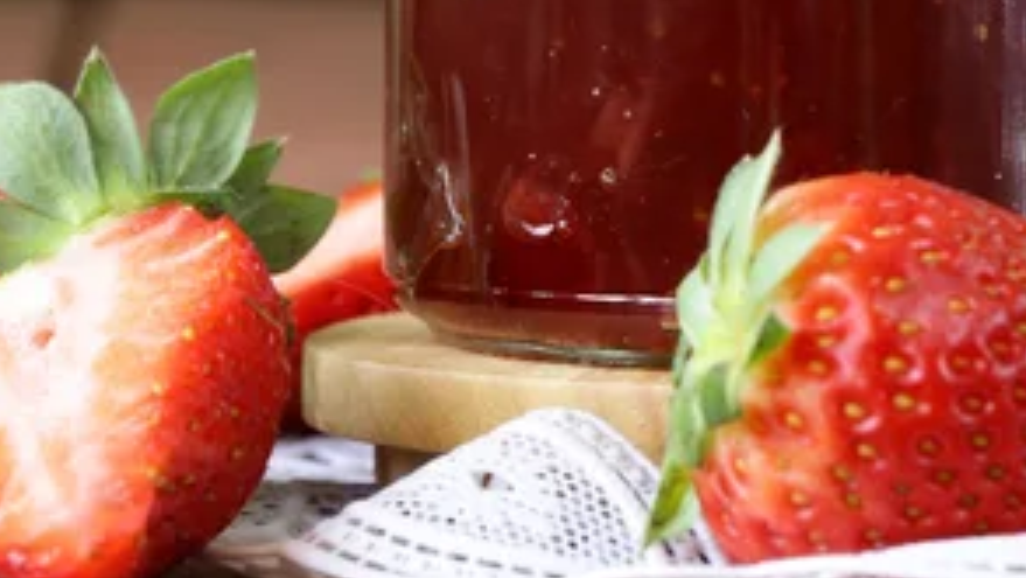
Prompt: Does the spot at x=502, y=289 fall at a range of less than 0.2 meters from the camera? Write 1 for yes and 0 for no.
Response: 0

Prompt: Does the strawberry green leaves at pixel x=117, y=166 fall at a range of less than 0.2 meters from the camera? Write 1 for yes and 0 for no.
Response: 0

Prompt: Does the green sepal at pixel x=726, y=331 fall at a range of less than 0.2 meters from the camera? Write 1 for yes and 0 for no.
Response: 0

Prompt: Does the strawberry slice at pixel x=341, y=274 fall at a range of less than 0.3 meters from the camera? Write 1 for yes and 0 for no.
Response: 0

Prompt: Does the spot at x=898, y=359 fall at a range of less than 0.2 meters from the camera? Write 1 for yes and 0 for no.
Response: 0

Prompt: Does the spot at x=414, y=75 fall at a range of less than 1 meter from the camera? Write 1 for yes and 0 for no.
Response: 1

